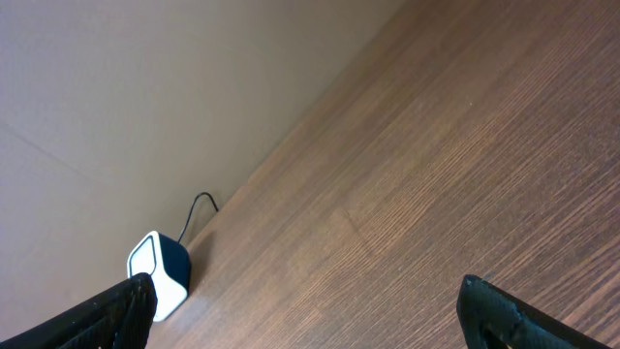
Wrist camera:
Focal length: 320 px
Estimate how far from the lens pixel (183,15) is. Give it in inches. 20.1 inches
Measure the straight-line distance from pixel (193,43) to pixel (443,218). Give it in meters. 0.482 meters
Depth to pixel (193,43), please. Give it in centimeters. 52.8 centimeters
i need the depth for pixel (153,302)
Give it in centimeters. 9.5 centimeters
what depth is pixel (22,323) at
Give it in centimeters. 61.8 centimeters
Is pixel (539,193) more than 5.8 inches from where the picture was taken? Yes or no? yes
